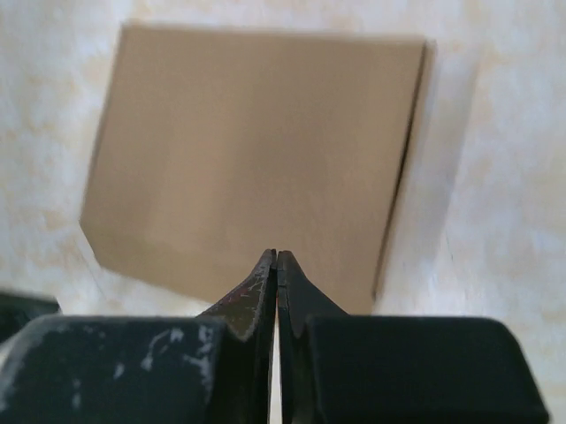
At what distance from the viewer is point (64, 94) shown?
0.393 metres

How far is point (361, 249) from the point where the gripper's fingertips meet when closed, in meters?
0.105

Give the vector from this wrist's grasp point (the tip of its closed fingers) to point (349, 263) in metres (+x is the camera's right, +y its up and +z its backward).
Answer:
(0.050, -0.013, -0.089)

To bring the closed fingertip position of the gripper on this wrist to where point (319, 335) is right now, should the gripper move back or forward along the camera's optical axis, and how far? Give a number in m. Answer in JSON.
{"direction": "back", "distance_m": 0.116}

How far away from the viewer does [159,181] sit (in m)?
0.281

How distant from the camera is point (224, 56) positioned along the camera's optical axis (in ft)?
0.903

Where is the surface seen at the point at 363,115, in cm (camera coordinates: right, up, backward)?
(5.7, 7.0, -24.4)

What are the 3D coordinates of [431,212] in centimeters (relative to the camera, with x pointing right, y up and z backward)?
(12.3, 0.2, -28.6)

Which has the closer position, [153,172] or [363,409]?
[363,409]

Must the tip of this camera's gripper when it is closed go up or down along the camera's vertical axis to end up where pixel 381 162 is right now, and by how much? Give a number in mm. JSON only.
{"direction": "up", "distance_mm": 56}

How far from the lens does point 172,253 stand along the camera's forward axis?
277 millimetres

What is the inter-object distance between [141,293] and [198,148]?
0.568 feet

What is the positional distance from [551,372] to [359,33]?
31.6cm

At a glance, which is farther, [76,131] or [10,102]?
[10,102]

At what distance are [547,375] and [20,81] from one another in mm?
606

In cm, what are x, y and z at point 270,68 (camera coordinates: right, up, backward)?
(-1.0, 11.2, -26.4)

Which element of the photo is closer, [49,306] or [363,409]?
[363,409]

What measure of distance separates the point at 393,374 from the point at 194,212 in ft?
0.836

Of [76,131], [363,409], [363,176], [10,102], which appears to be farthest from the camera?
[10,102]

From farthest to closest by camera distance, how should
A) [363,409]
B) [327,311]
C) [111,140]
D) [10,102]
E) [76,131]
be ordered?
[10,102]
[76,131]
[111,140]
[327,311]
[363,409]

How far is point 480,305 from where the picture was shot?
273 mm

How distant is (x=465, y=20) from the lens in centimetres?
28.6

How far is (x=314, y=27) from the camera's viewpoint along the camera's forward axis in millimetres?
319

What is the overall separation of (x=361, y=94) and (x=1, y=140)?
1.413ft

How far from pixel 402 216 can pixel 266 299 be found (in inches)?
8.91

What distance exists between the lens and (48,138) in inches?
15.58

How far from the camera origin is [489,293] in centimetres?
27.2
